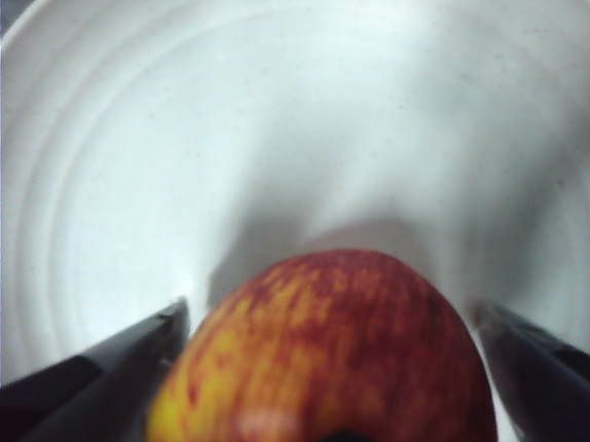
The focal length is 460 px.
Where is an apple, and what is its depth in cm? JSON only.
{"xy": [329, 359], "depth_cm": 7.8}
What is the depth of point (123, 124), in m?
0.124
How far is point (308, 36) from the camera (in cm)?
12.1
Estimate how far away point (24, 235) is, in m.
0.127
